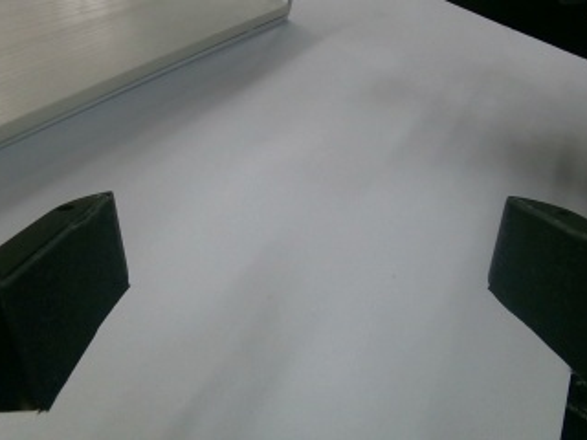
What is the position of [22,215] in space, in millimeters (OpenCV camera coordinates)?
(-133, -2, 190)

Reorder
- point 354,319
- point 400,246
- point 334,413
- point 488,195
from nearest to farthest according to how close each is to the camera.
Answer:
point 334,413 < point 354,319 < point 400,246 < point 488,195

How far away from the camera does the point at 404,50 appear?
391 millimetres

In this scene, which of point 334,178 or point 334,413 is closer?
point 334,413

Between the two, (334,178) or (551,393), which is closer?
(551,393)

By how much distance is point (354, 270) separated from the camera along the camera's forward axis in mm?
212

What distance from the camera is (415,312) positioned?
0.203m

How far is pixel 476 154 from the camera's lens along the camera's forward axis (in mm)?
303

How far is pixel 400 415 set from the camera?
169mm

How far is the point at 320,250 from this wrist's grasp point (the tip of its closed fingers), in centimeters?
10.3

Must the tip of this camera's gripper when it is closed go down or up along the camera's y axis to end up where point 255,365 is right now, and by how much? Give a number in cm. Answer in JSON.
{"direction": "down", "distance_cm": 5.6}

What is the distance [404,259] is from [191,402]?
13.3 centimetres

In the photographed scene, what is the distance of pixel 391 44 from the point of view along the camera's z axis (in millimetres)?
393

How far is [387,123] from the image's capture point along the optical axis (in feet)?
1.000

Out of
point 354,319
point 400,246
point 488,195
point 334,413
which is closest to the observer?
point 334,413

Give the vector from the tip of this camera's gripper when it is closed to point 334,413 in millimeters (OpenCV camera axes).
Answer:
(10, 73, 50)

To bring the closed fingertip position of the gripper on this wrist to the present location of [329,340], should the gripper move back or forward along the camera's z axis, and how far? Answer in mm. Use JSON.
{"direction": "forward", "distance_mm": 70}

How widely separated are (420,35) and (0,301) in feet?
1.488

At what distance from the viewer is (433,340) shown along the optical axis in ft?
0.641

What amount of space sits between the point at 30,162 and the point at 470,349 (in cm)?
24.9

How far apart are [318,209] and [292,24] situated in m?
0.230

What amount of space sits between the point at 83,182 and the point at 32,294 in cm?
16.6

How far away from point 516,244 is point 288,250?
139mm

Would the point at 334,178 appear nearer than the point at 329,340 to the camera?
No

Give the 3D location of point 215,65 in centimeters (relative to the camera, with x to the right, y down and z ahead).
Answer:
(-6.1, -12.1, 30.7)

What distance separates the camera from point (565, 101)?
15.33 inches

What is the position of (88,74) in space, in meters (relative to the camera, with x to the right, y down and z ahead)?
(-0.130, -0.093, 0.246)
